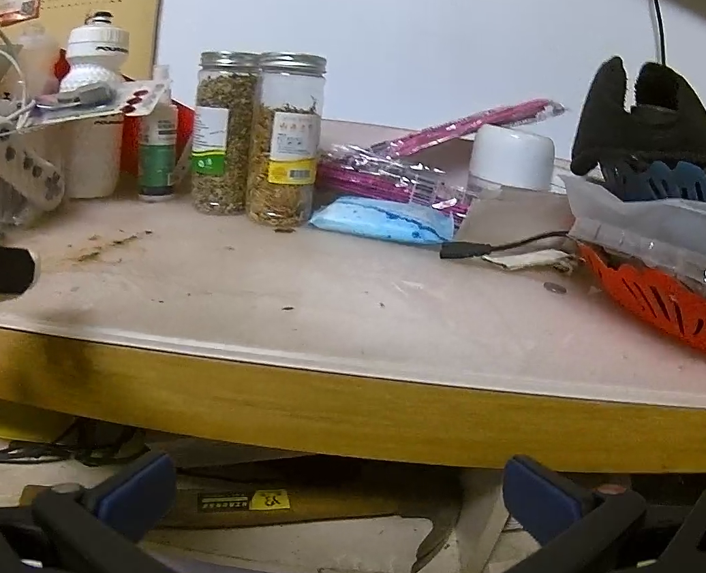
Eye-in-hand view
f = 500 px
(1) Calculate the distance from pixel (264, 340) to pixel (303, 232). (in inches) Number only.
Solution: 7.5
(2) Calculate the distance from pixel (86, 113) to pixel (386, 434). (in inches) Number only.
Solution: 13.8
(3) Calculate the distance from pixel (683, 464) to pixel (45, 237). (in inches) Number only.
Solution: 18.5
(4) Along the viewing direction, how far away is pixel (26, 533), in inches? Number only.
Solution: 2.7
